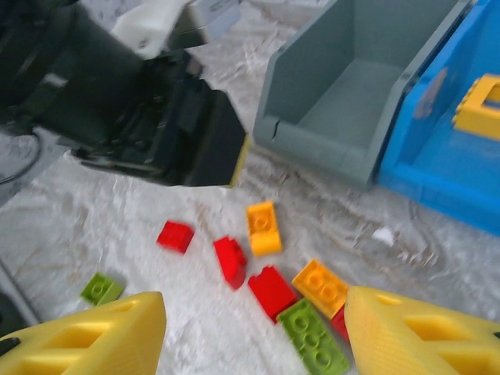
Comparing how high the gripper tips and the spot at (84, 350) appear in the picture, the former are higher.
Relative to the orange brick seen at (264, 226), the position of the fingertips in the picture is lower.
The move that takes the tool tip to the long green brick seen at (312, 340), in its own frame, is 5.2 cm to the right, 15.5 cm down and 10.8 cm forward.
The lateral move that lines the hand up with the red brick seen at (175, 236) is 8.8 cm to the left.
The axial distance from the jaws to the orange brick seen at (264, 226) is 21.1 cm.
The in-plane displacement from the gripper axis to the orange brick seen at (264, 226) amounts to 1.4 cm to the right and 10.7 cm down.
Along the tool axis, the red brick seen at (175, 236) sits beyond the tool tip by 22.7 cm.
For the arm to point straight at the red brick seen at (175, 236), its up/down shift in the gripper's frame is 13.0 cm down.
